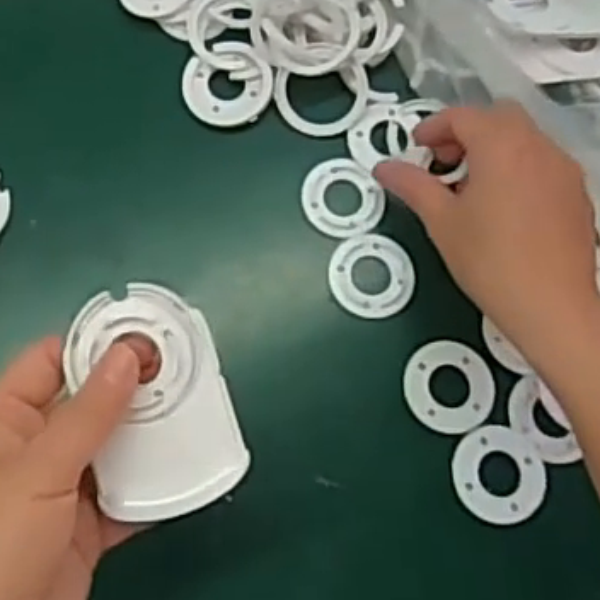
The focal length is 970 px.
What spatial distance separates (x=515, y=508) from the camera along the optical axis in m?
0.50

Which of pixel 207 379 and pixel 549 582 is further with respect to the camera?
pixel 549 582

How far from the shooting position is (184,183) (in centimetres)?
52.9

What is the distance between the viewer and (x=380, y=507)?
502 millimetres

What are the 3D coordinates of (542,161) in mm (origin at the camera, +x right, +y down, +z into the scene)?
(111, -65, 455)

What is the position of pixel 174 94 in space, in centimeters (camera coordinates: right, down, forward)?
(-7.0, -11.5, 53.5)

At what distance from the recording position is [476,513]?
0.50 m

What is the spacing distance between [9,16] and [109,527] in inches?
11.91

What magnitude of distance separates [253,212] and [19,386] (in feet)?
0.63

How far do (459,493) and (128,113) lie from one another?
0.26 meters

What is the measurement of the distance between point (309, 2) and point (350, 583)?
0.972 feet

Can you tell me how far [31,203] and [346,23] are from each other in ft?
0.65

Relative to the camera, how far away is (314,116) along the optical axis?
54.7 centimetres

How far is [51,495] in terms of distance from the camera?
1.102 feet

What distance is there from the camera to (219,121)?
53.2cm

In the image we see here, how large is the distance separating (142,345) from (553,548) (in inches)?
9.48

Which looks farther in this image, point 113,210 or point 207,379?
point 113,210

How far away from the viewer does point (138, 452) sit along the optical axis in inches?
14.72

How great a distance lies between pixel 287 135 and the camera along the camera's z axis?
0.54 m

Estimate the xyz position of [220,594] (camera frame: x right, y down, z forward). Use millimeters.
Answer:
(-39, 136, 487)
